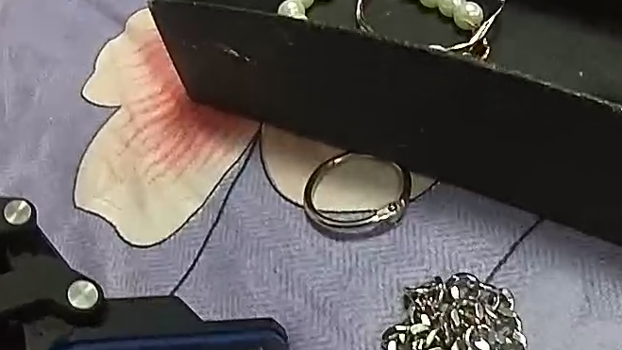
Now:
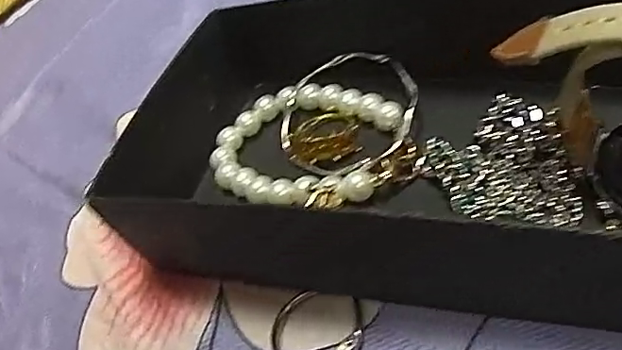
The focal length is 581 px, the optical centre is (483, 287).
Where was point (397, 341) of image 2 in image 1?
[442, 220]
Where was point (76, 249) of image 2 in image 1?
[105, 70]
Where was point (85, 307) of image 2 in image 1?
[100, 124]
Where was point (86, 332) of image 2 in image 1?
[94, 149]
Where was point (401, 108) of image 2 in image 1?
[484, 12]
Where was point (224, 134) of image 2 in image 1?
out of view
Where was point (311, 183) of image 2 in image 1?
hidden
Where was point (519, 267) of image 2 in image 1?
[605, 162]
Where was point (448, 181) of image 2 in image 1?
hidden
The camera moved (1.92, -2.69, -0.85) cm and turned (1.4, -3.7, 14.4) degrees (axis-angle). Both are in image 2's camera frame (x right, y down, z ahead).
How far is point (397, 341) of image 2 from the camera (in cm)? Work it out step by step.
Same point in image 1: (442, 220)
Lens distortion: small
Corrected for the turn = (442, 220) rotated by (-1.4, 3.7, -14.4) degrees = (466, 242)
Parallax in y = 242 - 341 = -99 px
Pixels from centre = 242 - 287 = -45 px
Depth = (focal length * move down - pixels from centre * move ahead) / parallax = (581 * (-2.69) - (-45) * (-0.85)) / (-99) = (-1562.89 - 38.25) / (-99) = -1601.14 / (-99) = 16.2 cm
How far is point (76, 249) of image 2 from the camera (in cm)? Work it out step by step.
Same point in image 1: (105, 70)
Lens distortion: too large to triangulate
Depth by eye ~ 20.2 cm
